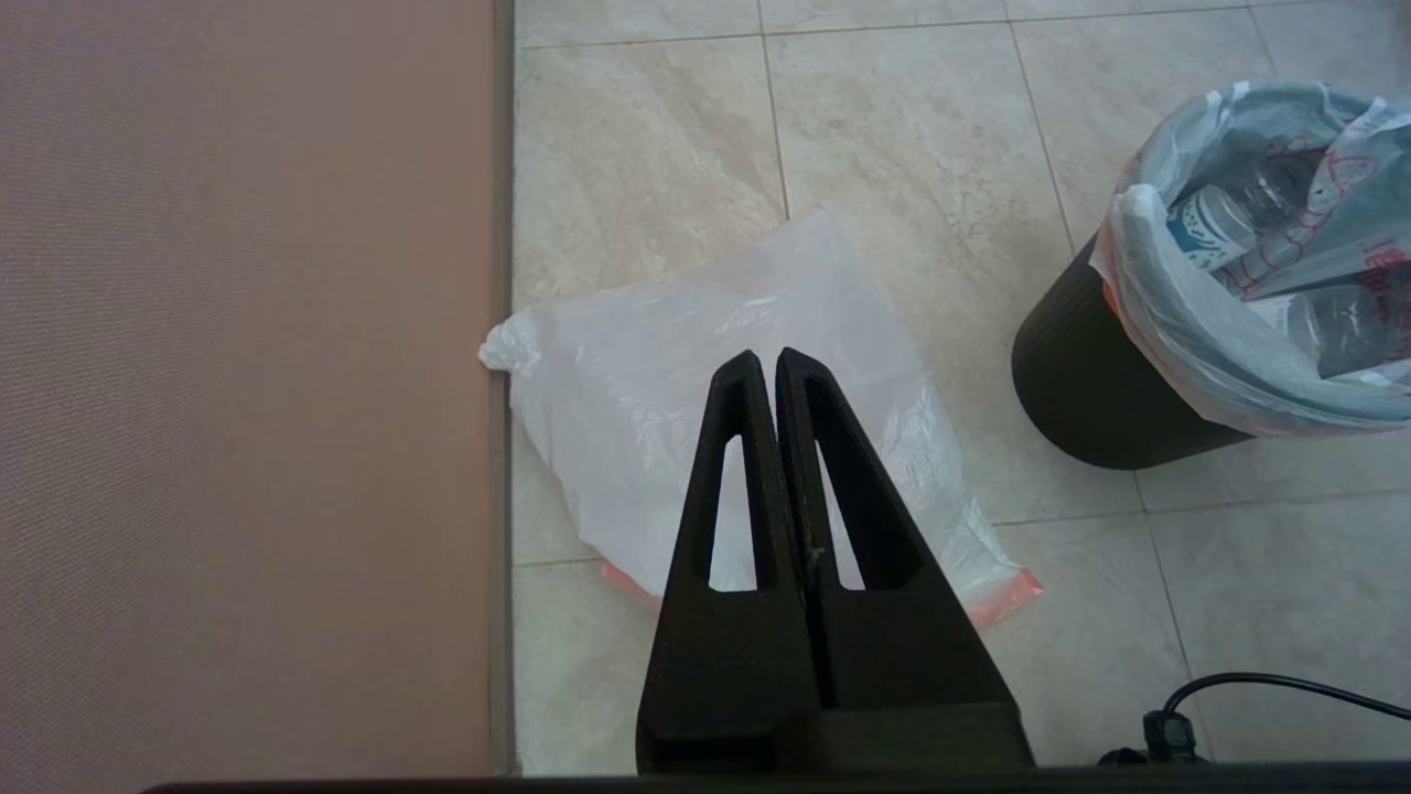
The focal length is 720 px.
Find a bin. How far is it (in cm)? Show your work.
Position in the image: (1091, 385)
Edge pixels: (1040, 299), (1168, 462)
Span in pixels = sqrt((1168 - 1040)^2 + (462 - 299)^2) = 207 px
Physical span ≈ 18.1 cm
Distance = focal length * physical span / span in pixels = 720 * 18.1 / 207 = 63.0 cm
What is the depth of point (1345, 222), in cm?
53.4
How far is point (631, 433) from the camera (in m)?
0.539
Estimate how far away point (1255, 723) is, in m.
0.637
